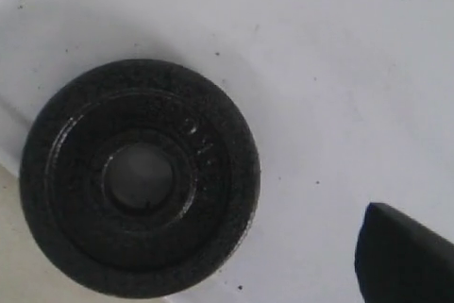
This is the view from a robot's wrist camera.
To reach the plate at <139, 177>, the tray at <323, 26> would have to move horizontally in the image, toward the left.
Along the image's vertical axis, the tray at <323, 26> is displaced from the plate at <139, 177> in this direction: up.
